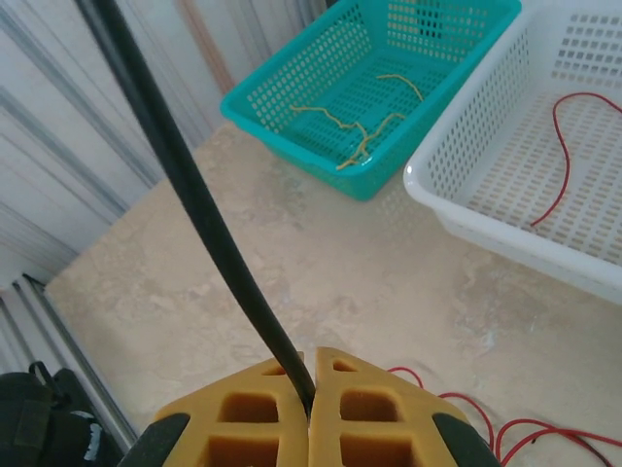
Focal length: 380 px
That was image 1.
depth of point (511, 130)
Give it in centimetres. 49.5
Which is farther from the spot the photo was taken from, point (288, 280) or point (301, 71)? point (301, 71)
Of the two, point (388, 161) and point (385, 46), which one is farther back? point (385, 46)
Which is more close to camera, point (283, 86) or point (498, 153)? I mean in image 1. point (498, 153)
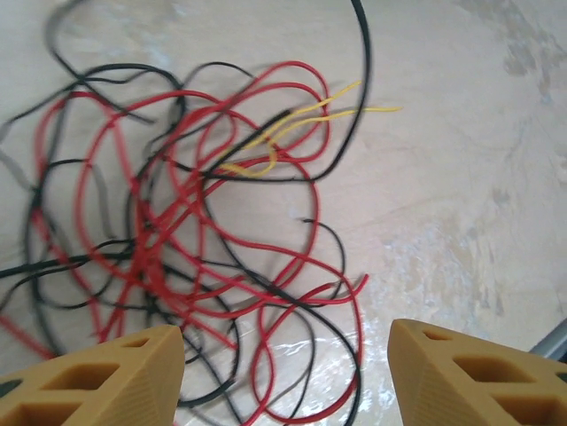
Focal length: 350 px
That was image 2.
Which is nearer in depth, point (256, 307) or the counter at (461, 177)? point (256, 307)
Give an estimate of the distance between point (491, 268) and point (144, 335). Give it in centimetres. 29.3
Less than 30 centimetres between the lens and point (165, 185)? yep
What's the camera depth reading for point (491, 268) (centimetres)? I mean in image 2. 28.7
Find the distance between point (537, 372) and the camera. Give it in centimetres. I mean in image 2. 6.3
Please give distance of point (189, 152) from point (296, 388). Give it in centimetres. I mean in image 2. 15.8
